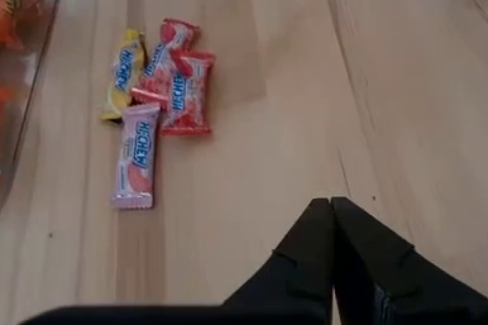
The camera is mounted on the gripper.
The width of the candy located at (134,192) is 2 cm.
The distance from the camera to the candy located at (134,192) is 22 cm.
